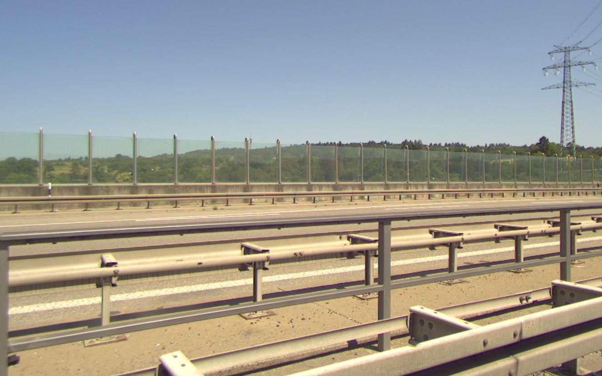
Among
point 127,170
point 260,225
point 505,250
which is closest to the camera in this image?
point 505,250

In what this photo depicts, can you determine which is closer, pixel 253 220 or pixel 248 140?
pixel 253 220

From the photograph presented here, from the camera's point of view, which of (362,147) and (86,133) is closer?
(86,133)

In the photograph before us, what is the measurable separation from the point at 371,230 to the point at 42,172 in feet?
52.3

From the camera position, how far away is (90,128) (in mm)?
21144

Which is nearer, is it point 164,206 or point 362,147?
point 164,206

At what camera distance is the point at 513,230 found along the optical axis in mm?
6079

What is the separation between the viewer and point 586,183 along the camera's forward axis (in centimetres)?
4236

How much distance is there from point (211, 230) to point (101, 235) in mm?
2682

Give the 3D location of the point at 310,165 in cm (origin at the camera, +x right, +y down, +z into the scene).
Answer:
(57, -135, 2717)

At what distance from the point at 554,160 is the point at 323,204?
1087 inches

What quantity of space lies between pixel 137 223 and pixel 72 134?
945 cm

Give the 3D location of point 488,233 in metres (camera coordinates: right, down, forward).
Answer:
(2.49, 0.57, 5.86)

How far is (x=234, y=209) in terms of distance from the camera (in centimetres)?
1996

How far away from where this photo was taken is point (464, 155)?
111 ft

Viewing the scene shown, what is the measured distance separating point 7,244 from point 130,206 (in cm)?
1103

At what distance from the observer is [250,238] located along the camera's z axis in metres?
10.3

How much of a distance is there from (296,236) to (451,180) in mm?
25286

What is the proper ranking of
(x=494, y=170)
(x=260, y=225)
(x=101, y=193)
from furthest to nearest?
(x=494, y=170), (x=101, y=193), (x=260, y=225)

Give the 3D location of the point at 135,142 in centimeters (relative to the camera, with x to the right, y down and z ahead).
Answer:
(-820, -219, 2195)

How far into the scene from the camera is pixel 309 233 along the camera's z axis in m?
11.2

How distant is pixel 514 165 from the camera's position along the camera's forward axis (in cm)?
3679

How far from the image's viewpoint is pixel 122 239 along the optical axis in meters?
10.4
